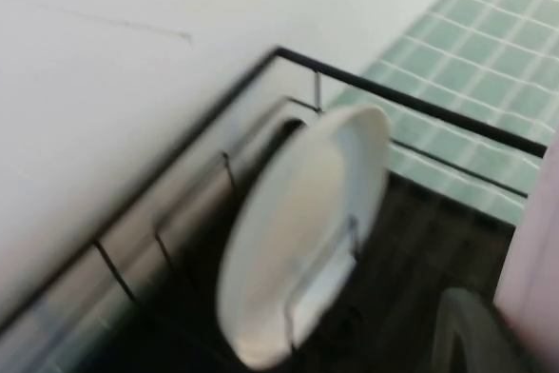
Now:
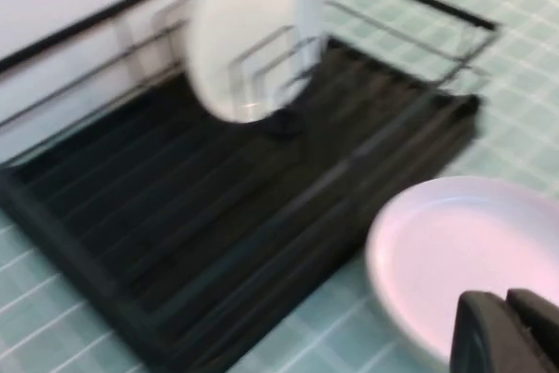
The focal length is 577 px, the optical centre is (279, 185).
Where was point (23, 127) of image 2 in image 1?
out of view
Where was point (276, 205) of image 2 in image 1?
out of view
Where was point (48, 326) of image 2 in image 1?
out of view
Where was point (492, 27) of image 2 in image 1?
out of view
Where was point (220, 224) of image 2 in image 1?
out of view
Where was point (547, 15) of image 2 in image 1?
out of view
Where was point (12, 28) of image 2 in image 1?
out of view
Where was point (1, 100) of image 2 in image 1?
out of view
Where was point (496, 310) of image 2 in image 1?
on the gripper
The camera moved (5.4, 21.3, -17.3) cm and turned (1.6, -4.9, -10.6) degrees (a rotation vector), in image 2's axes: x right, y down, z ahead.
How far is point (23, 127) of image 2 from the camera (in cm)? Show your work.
Same point in image 1: out of view, so can't triangulate
Estimated depth ≈ 60.3 cm
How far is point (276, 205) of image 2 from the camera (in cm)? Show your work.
Same point in image 1: out of view, so can't triangulate
Estimated depth ≈ 54.3 cm
